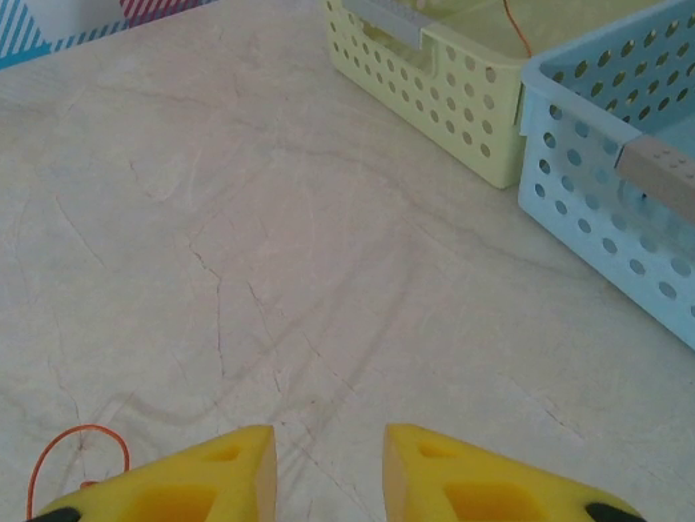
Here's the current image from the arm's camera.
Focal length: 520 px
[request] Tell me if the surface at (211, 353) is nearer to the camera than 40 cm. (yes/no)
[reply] yes
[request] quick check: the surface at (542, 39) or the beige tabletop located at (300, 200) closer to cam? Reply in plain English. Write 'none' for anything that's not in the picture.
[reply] When the surface at (542, 39) and the beige tabletop located at (300, 200) are compared by distance to the camera, the closer is the beige tabletop located at (300, 200).
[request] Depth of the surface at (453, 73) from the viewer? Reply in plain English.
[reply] The range from the camera to the surface at (453, 73) is 27.6 cm.
